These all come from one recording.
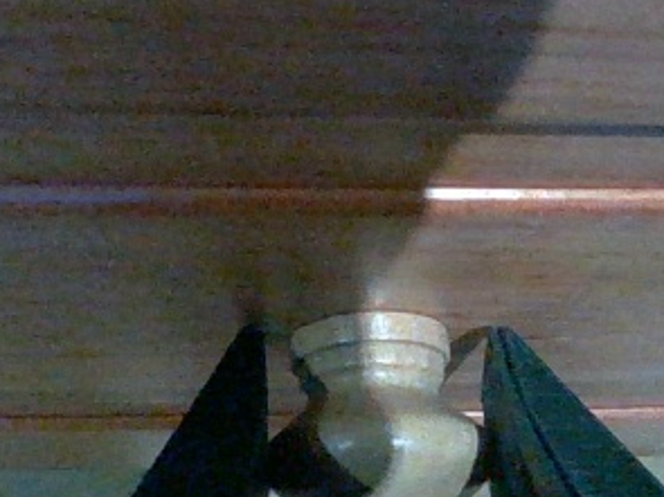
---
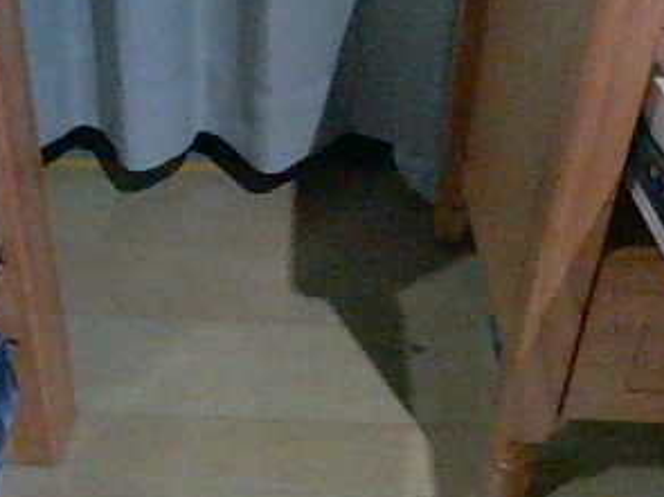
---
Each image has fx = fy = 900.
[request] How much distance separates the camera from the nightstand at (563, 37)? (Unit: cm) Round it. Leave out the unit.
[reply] 52
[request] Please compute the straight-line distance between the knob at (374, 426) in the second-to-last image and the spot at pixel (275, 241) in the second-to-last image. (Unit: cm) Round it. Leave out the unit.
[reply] 2
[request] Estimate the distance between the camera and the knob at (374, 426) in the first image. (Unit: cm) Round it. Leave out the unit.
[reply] 8
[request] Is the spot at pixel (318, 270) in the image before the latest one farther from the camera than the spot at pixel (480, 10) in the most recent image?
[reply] No.
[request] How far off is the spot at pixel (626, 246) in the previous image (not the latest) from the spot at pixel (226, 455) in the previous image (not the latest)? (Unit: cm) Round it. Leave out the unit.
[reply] 4
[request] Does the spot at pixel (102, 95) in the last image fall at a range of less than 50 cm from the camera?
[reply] No.
